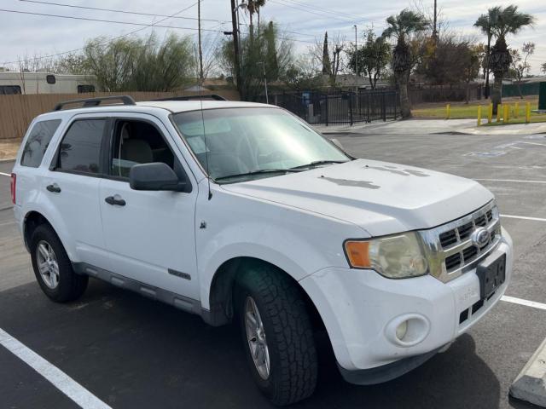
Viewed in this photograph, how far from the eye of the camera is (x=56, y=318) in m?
4.77

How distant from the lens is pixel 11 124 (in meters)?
26.8

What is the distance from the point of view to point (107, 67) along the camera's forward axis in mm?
35031

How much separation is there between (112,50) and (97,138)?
3317 centimetres

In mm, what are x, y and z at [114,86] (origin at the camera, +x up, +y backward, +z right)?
(7675, -35250, -10279)

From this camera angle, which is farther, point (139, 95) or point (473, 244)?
point (139, 95)

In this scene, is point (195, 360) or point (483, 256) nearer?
point (483, 256)

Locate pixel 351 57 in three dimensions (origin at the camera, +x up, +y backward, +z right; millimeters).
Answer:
(15363, -56656, 8149)

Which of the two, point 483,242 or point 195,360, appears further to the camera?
point 195,360

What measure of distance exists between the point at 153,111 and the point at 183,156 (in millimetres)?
582

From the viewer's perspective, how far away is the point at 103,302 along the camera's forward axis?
5070 mm

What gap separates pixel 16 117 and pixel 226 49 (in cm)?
1766

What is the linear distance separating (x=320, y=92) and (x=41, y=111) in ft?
60.4

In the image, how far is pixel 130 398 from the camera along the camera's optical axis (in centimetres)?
341

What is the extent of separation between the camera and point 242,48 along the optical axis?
39.1 m

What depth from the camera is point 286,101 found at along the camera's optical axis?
35188mm

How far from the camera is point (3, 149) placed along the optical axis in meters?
24.3

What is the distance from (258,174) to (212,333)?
4.61 ft

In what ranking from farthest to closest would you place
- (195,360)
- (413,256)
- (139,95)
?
(139,95)
(195,360)
(413,256)

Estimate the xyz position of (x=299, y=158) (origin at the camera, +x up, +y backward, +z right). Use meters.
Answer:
(0.35, -4.04, 0.19)

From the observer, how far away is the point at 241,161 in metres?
3.81

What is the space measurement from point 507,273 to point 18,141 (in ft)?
89.2

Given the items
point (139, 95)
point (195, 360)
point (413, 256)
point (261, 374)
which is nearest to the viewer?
point (413, 256)
